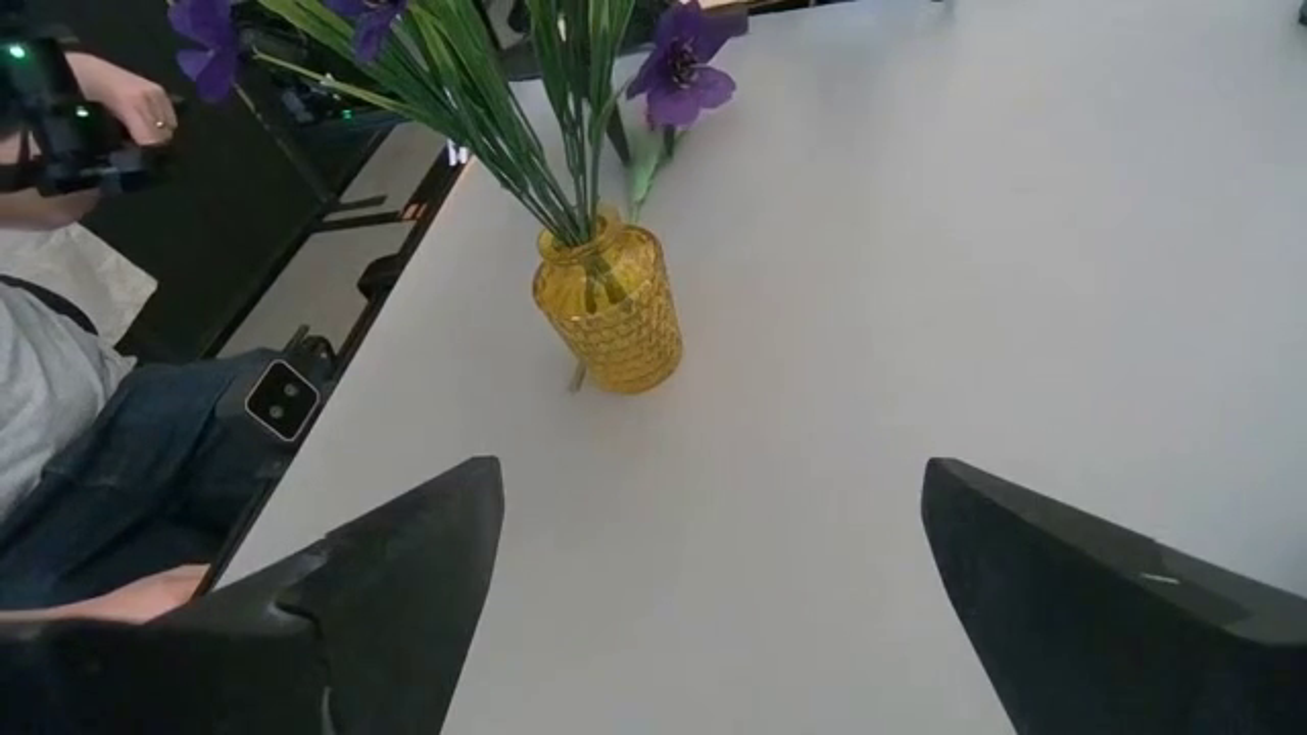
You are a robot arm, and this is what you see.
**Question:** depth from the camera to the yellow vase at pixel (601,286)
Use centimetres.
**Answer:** ~33.7 cm

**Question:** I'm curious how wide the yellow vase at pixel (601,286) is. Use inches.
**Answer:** ~2.6 in

